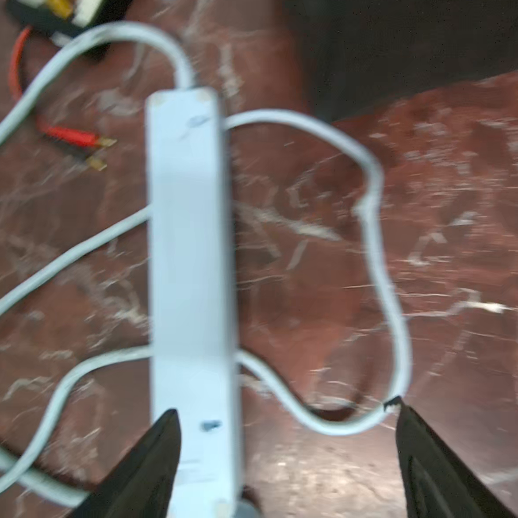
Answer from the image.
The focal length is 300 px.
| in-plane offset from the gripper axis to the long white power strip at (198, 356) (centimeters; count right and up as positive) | (-4.9, -3.4) |
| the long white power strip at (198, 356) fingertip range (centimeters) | 8.4 |
